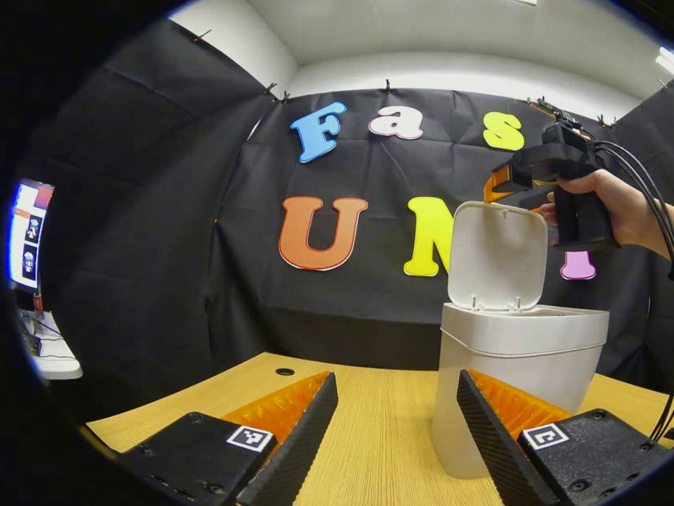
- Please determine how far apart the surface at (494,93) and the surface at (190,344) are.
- 177.7 centimeters
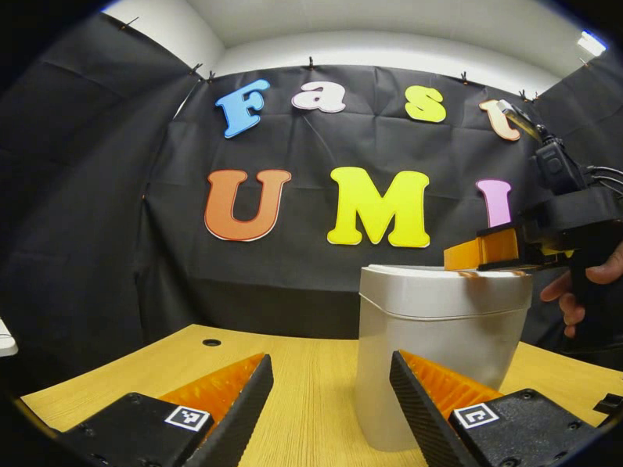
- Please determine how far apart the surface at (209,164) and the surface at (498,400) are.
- 101.6 centimeters
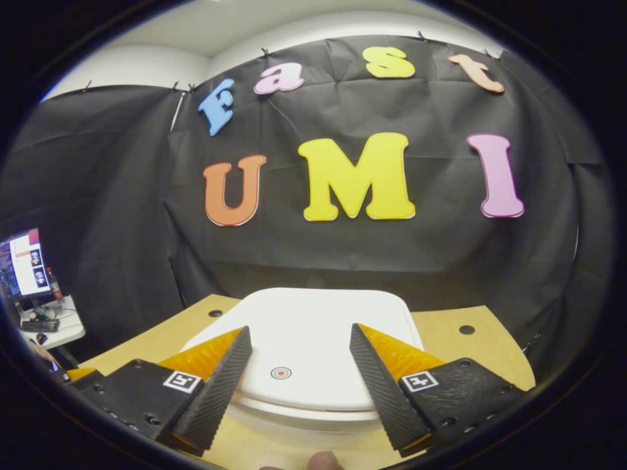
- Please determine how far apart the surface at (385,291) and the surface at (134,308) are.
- 119.5 centimeters
